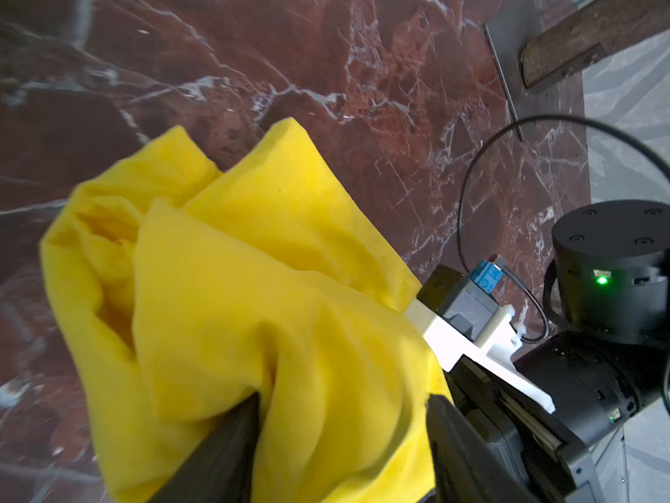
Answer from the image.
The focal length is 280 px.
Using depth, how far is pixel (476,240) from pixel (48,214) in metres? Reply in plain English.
It's about 0.343 metres.
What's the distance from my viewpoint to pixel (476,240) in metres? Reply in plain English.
Its depth is about 0.315 metres.
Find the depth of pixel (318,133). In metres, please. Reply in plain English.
I'd say 0.211 metres.
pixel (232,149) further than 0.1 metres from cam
Yes.
